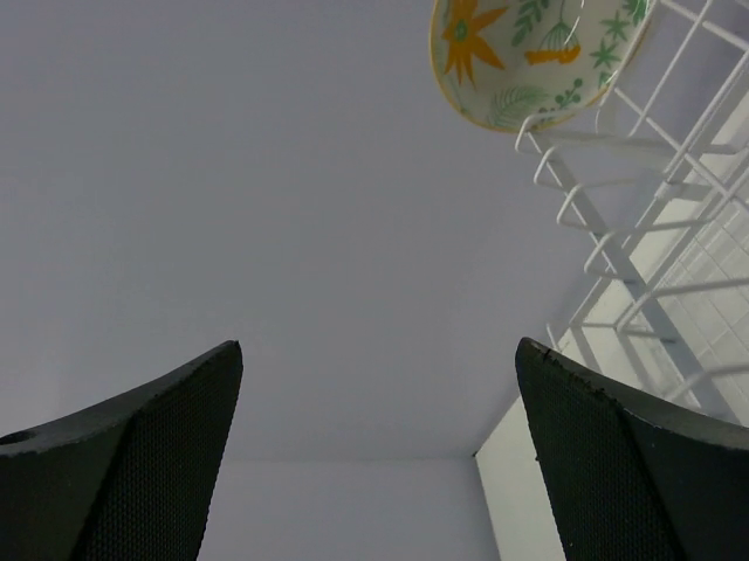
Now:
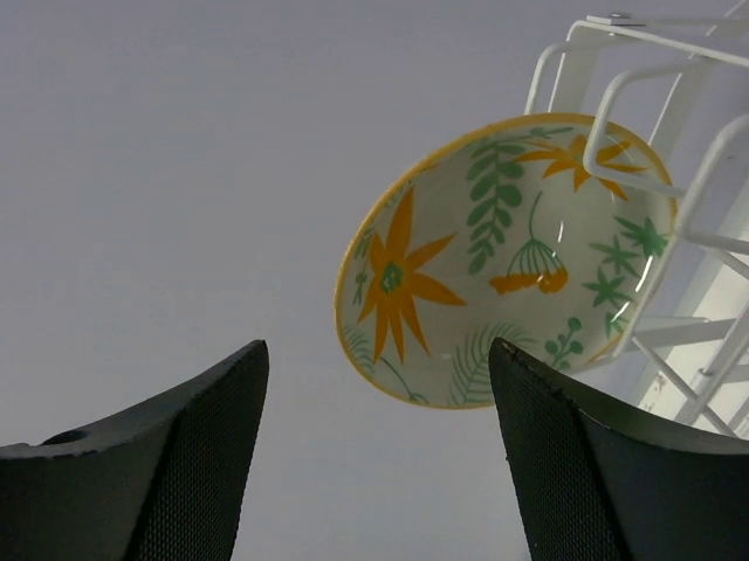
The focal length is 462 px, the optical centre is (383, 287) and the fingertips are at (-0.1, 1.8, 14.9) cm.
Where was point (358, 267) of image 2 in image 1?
[445, 8]
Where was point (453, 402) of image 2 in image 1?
[487, 123]
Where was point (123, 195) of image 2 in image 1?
out of view
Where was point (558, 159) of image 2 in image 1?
out of view
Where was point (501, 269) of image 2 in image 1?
[534, 45]
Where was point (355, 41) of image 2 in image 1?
out of view
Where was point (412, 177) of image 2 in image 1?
out of view
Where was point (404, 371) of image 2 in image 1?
[460, 91]
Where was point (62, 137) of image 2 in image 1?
out of view
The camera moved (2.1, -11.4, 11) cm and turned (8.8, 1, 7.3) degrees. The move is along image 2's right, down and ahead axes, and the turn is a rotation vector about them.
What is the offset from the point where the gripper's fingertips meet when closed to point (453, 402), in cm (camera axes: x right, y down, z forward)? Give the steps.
In image 1: (487, 123)
Lens distortion: small
Corrected for the turn = (487, 123) rotated by (-8.8, -1, -7.3) degrees = (458, 189)
Disparity in y = 189 - 402 = -213 px
Pixels from centre = 189 - 287 = -98 px
Depth = (focal length · move down - pixels from centre · move ahead) / disparity = (462 · (-11.4) - (-98) · 11) / (-213) = (-5266.8 - (-1078)) / (-213) = -4188.8 / (-213) = 19.7 cm
Right of the camera = (x - centre x) · depth / focal length = (453 - 383) · 19.7 / 462 = 3.0 cm
Down from the camera = (y - centre y) · depth / focal length = (402 - 287) · 19.7 / 462 = 4.9 cm
From the fingertips = (right, down, depth) - fingertips = (3.0, 4.9, 19.7) - (-0.1, 1.8, 14.9) = (3.1, 3.1, 4.8) cm
Between the fingers? no
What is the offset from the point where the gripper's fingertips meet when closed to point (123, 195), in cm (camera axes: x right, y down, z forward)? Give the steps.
In image 1: out of view, so can't triangulate
Depth ≈ 30.0 cm
Right of the camera ≈ -17.1 cm
Down from the camera ≈ -6.1 cm
From the fingertips = (right, down, depth) - fingertips = (-17.1, -6.1, 30.0) - (-0.1, 1.8, 14.9) = (-17.0, -7.9, 15.1) cm
Between the fingers? no
